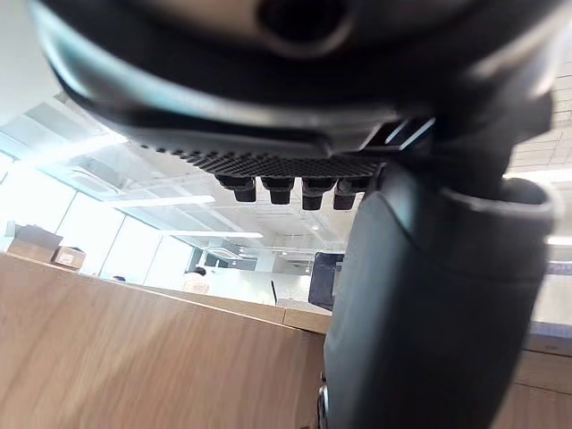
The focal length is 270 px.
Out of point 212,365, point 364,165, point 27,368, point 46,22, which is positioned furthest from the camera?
point 212,365

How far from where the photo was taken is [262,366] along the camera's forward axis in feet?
0.642

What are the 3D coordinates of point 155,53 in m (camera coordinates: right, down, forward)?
(-0.022, -0.027, 0.040)

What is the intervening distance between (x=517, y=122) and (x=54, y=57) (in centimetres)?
7.8

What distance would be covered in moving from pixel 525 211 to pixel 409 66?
28 mm

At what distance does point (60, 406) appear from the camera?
4.30 inches

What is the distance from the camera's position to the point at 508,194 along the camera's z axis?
0.044 meters

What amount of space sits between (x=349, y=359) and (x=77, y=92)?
71 mm

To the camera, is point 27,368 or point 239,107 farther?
point 27,368

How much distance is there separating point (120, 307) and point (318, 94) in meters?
0.140

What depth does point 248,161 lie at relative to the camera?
0.234ft

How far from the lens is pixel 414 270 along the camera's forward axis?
0.045 m

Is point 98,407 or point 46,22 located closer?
point 46,22

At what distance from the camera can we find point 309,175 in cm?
7.9

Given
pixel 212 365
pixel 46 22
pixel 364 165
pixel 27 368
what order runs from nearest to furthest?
1. pixel 46 22
2. pixel 364 165
3. pixel 27 368
4. pixel 212 365

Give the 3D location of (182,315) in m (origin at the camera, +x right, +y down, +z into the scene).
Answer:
(-0.067, 0.050, 0.154)

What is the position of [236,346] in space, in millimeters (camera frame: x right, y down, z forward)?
(-42, 80, 180)

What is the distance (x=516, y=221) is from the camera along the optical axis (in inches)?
1.56

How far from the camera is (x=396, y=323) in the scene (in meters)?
0.046

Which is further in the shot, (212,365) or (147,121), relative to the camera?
(212,365)

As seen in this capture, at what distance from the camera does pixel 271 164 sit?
7.3cm
